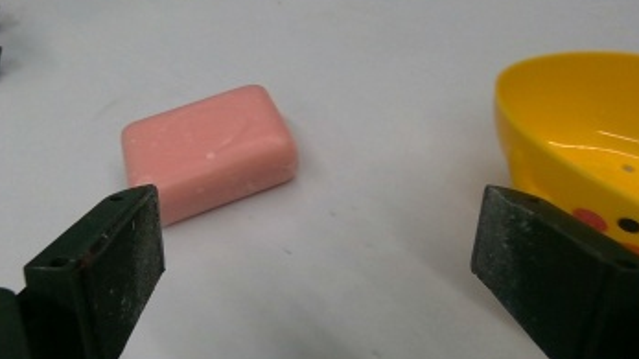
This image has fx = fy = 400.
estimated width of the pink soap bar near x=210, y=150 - 2.0 inches.
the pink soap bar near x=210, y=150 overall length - 2.9 inches.
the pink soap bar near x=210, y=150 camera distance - 7.0 inches.
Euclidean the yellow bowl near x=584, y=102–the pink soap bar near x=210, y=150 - 6.0 inches.
